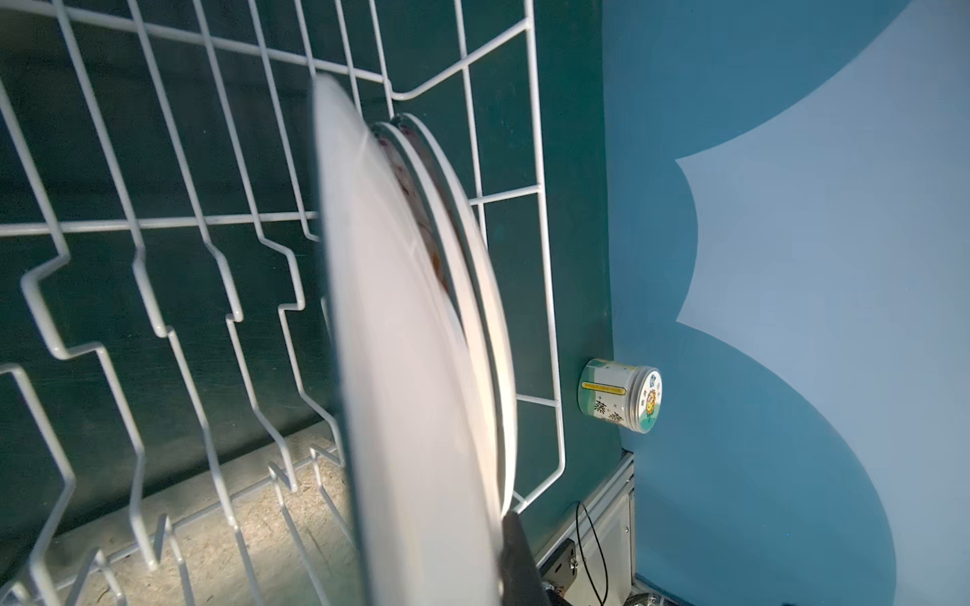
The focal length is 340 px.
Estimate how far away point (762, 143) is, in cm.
40.4
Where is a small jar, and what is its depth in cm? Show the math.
Position in the image: (620, 396)
Edge pixels: (577, 389), (662, 403)
Span in the image = sqrt((662 - 577)^2 + (403 - 389)^2) = 86 px
Actual span: about 11.7 cm
Depth = focal length * actual span / span in the image = 340 * 11.7 / 86 = 46.3 cm
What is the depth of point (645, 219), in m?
0.51
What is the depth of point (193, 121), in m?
0.18
